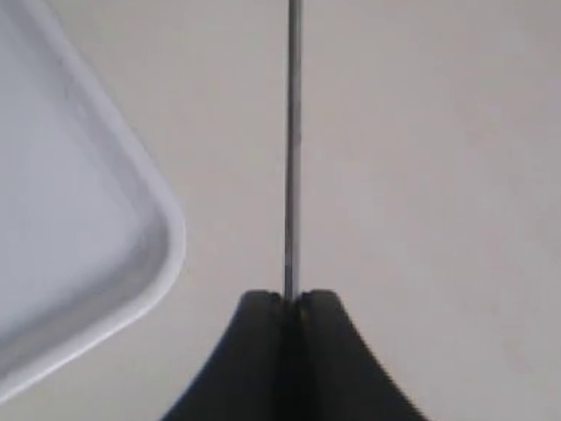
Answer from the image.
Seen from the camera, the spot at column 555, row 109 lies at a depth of 31.8 centimetres.
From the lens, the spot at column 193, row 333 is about 25.9 centimetres away.
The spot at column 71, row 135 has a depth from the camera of 27.3 centimetres.
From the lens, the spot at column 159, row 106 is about 28.5 centimetres away.
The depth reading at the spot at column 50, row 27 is 27.9 centimetres.
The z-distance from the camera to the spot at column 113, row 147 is 27.0 centimetres.
